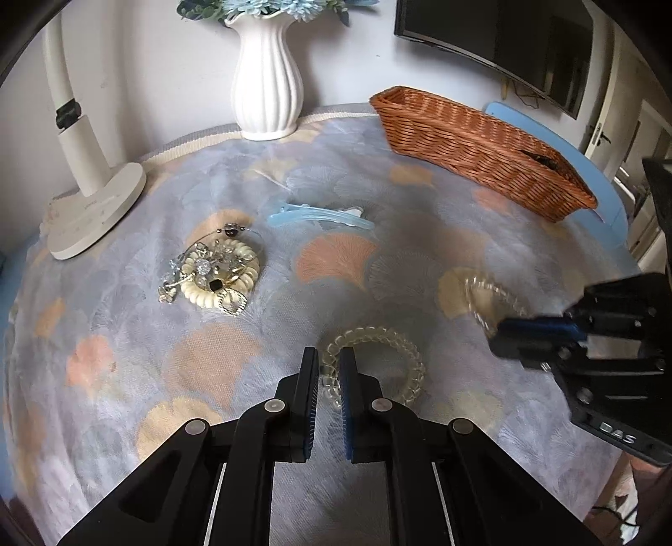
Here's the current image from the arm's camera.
Prompt: What's the as-the-crow-flies distance from the pale blue hair clip at [319, 216] to the white vase at [267, 84] in centimeters? Digits only.
Response: 18.4

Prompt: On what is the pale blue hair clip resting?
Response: The pale blue hair clip is resting on the patterned tablecloth.

Prompt: Is point [449, 377] further back in the scene than the brown wicker basket at [483, 143]? Write 1 for yes and 0 for no.
Response: 0

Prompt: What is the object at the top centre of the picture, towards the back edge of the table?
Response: A white vase with flowers.

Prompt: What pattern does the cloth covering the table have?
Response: The cloth has a pattern of rounded, fan-like shapes in orange, yellow and grey tones on a blue-grey ground.

Prompt: what is distance of the pale blue hair clip at [319, 216] to the camera
Give it in centimeters. Digits only.
Response: 18.5

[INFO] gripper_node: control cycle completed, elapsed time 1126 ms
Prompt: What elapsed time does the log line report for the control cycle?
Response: The log line reports an elapsed time of 1126 ms.

Prompt: Which is nearer in depth, the white vase at [267, 84] or point [509, 315]?
Response: point [509, 315]

